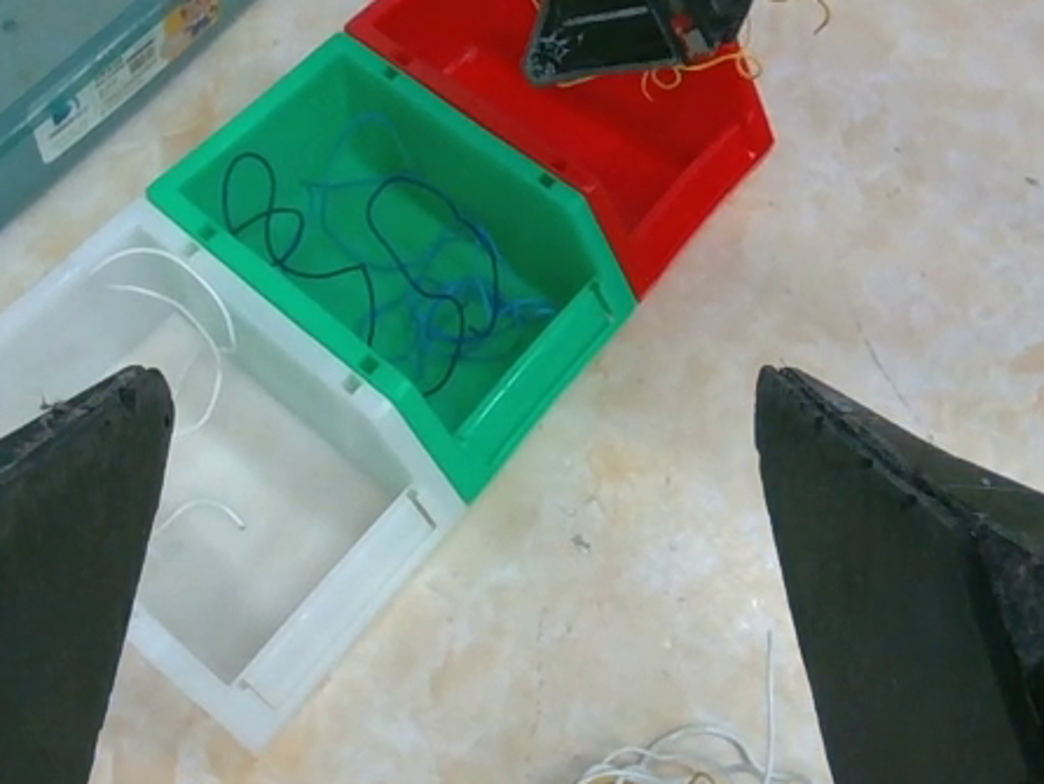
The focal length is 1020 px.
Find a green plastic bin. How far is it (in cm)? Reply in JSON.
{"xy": [417, 244], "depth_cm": 49.4}
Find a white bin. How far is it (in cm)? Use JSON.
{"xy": [307, 501], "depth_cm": 43.6}
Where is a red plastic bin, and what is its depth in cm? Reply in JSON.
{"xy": [651, 155], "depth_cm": 53.2}
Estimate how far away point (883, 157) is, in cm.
53.8
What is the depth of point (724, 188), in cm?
48.8
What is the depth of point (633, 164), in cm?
53.0
